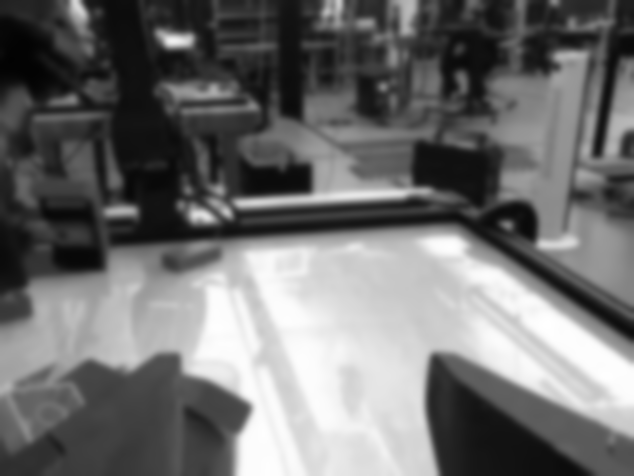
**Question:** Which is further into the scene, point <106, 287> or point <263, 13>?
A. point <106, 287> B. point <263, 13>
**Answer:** B.

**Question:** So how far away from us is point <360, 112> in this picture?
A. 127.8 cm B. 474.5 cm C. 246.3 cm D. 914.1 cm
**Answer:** B.

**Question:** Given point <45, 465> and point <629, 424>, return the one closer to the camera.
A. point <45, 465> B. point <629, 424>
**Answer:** A.

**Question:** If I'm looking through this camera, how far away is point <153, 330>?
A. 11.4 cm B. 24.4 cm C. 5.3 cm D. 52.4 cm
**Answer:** D.

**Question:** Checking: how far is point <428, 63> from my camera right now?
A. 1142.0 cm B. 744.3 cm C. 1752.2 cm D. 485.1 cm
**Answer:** D.

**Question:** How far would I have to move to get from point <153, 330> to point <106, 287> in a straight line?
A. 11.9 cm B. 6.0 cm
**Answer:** A.

